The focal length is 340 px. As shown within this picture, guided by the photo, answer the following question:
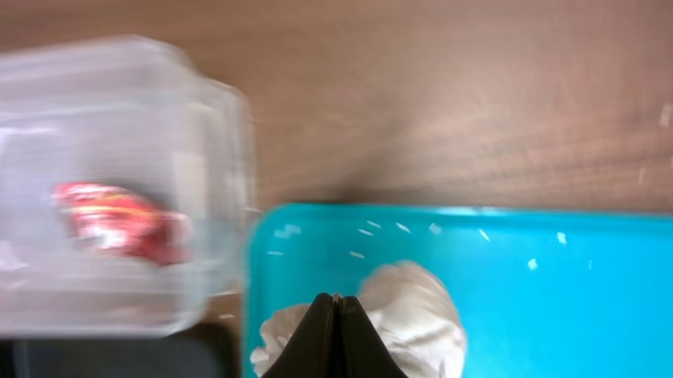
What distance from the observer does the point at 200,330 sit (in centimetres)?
32.5

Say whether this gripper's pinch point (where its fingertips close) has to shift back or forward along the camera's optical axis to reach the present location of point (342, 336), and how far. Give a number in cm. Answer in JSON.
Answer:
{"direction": "back", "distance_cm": 2.1}

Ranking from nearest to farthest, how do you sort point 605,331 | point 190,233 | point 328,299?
1. point 328,299
2. point 605,331
3. point 190,233

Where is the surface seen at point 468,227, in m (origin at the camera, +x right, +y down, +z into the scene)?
(0.108, 0.031, 0.280)

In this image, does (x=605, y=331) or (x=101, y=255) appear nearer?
(x=605, y=331)

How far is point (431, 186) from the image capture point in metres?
0.29

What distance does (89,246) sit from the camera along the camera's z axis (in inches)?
12.49

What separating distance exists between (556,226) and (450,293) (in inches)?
3.87

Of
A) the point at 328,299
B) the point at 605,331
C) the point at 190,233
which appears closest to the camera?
the point at 328,299

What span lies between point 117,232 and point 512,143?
13.97 inches

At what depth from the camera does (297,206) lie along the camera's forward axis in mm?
294

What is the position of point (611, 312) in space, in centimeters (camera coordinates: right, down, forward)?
(21.4, 9.6, 26.3)

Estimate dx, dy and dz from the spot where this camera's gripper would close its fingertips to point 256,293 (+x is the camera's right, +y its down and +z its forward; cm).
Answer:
(-7.2, 5.9, 21.0)

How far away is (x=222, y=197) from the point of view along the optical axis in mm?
322

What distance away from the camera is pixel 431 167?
288mm

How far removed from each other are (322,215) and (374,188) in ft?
0.17

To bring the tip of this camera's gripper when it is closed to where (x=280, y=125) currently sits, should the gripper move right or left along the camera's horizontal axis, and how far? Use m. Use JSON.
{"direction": "left", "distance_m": 0.051}

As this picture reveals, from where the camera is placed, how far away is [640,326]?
0.26 metres

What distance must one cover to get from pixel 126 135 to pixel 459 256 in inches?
13.13

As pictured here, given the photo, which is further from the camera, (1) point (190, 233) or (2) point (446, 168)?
(1) point (190, 233)

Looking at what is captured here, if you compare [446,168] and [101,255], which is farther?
[101,255]

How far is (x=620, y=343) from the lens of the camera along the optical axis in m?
0.26

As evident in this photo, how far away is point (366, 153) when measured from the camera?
29.7cm

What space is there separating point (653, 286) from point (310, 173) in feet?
0.93

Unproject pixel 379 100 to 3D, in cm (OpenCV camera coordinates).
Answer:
(3.6, -7.7, 29.4)

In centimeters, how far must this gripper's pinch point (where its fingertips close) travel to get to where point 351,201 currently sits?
20.7

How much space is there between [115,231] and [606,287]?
419 mm
